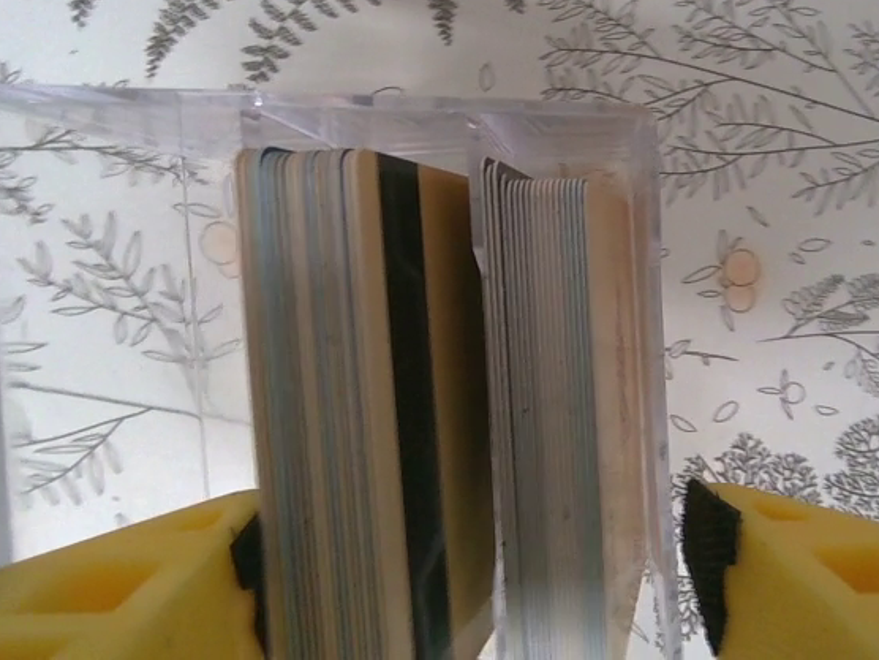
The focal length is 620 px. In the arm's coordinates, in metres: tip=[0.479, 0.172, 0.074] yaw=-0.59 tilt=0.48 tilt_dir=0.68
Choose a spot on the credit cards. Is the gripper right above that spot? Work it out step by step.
Credit cards: pixel (384, 423)
Going straight down, the gripper lands at: (488, 515)
Offset right in the image ≈ -0.015 m
Offset up in the image ≈ 0.017 m
Image right, in the arm's axes = (cos(yaw), sin(yaw)) = (cos(-0.59), sin(-0.59)) = (0.831, -0.556)
Image up, in the arm's axes = (-sin(yaw), cos(yaw)) = (0.556, 0.831)
Move = offset right × image right + offset up × image up = -0.015 × (0.831, -0.556) + 0.017 × (0.556, 0.831) = (-0.003, 0.022) m
New position = tip + move = (0.479, 0.172) + (-0.003, 0.022) = (0.476, 0.194) m
Distance to move = √((-0.003)² + 0.022²) = 0.022 m
Lined up (within 0.02 m)? 0.022 ≥ 0.02, so no
